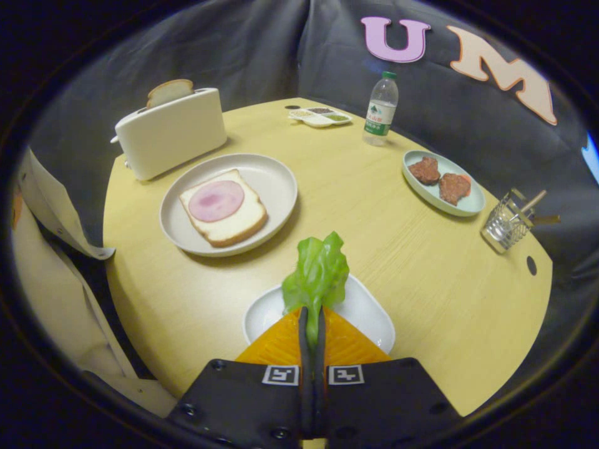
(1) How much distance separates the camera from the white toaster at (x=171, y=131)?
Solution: 290 mm.
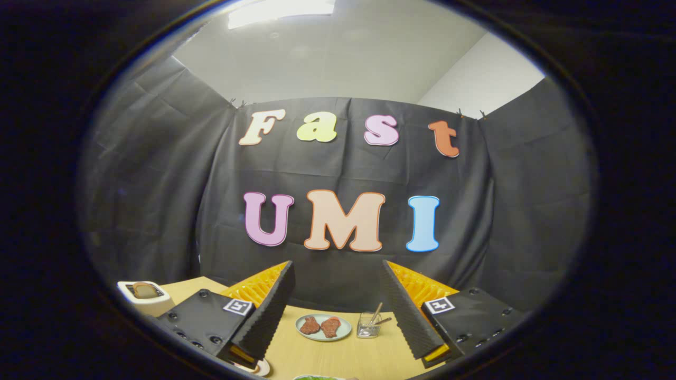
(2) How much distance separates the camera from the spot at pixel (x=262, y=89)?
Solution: 1725 mm.
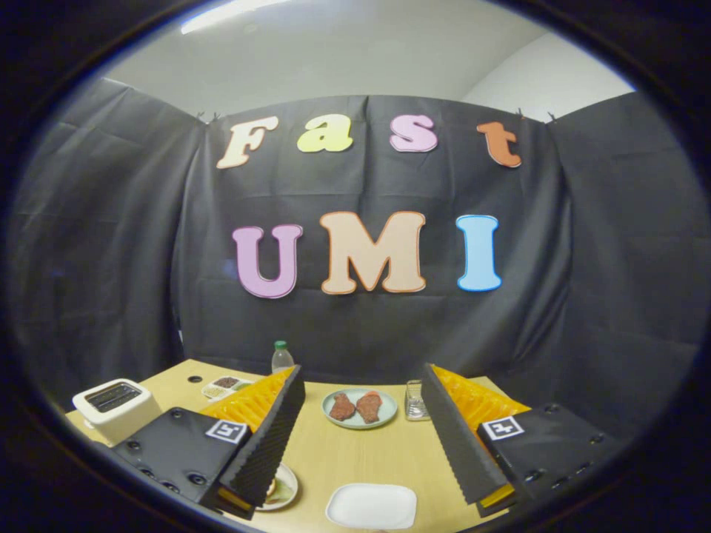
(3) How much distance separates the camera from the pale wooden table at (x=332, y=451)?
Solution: 356 mm.
